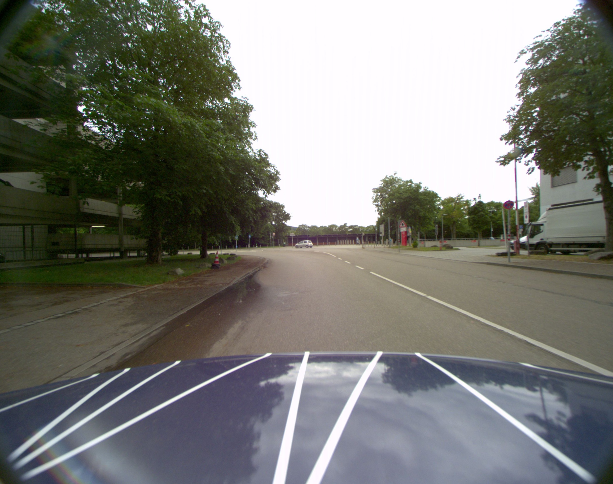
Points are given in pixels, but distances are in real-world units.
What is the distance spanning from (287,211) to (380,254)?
5078 cm

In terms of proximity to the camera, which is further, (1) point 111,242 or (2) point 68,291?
(1) point 111,242

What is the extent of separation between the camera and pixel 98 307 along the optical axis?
18.5 feet

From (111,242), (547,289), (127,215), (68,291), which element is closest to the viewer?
(547,289)

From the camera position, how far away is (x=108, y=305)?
5.80 meters

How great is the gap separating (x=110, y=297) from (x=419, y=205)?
2511 cm

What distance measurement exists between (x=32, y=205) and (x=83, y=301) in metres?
7.70

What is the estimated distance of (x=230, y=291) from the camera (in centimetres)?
790

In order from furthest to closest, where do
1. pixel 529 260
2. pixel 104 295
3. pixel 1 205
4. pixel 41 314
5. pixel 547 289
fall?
pixel 529 260
pixel 1 205
pixel 104 295
pixel 547 289
pixel 41 314

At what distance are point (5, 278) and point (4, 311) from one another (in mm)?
4964

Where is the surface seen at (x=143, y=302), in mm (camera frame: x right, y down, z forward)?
(-4667, 1651, 6120)

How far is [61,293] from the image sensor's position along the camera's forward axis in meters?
6.92

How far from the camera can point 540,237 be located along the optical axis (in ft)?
54.0

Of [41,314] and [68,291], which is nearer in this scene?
[41,314]

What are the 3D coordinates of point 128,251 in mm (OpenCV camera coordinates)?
(-17524, 714, 21058)

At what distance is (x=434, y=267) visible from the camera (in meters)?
11.2

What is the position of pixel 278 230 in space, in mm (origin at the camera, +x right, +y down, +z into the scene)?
(-9247, -4423, 68962)

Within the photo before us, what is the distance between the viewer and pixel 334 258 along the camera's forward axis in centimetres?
1883

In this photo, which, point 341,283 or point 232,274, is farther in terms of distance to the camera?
point 232,274

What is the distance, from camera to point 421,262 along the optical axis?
13.8 metres

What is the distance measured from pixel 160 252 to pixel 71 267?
3830 millimetres

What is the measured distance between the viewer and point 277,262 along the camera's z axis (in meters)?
18.5

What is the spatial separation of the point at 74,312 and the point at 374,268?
11444mm
